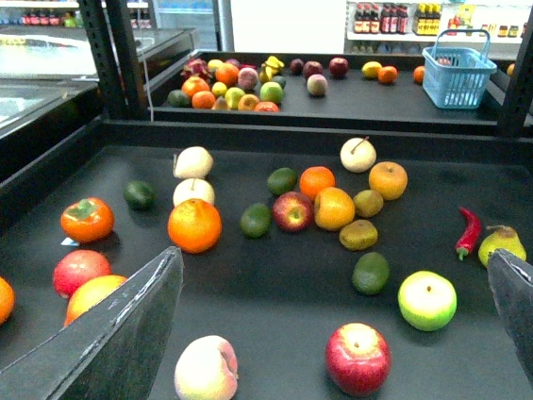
Estimate the straight-line distance from the gripper tips to the red apple. Measure in cm. Digits only.
40

